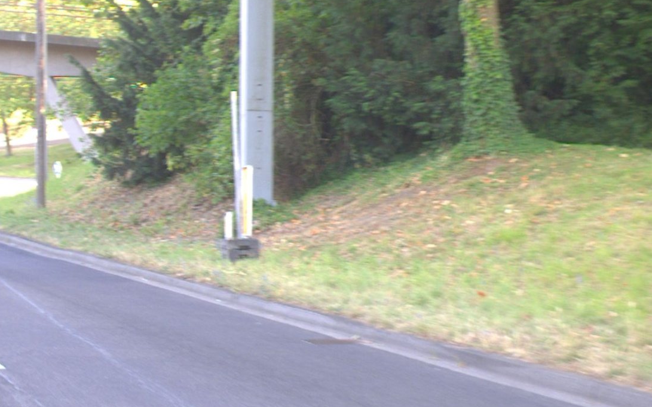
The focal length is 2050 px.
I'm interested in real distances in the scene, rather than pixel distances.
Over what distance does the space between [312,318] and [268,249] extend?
243 inches

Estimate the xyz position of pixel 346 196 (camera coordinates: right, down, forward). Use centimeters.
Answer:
(33, -12, 3216)

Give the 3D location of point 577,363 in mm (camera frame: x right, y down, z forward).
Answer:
(1723, 1089, 14130)

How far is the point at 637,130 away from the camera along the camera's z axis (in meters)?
30.7

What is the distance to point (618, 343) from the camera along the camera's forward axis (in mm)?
14986

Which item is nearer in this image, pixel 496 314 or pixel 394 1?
pixel 496 314

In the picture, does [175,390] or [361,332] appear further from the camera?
[361,332]

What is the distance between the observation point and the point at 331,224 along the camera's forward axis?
2947 centimetres

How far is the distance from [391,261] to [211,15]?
19045mm

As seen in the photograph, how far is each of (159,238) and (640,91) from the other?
8.29 meters

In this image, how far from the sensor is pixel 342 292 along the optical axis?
2072 cm

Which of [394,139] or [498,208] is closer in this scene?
[498,208]

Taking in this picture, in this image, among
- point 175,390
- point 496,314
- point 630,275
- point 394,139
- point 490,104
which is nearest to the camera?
point 175,390

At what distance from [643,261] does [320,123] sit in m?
14.9

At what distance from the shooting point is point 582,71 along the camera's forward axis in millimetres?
30600

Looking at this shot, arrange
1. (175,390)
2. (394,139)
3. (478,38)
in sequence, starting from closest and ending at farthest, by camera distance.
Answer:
(175,390) < (478,38) < (394,139)

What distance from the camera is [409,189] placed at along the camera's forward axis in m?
29.5

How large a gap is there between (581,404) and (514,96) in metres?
16.3

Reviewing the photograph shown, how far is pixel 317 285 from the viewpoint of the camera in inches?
849

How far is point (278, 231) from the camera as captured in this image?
3036 centimetres

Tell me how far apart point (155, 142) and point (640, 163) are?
63.7 ft

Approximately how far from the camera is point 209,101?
39.6 meters

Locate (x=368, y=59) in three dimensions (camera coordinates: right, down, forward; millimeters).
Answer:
(666, -2256, 32338)
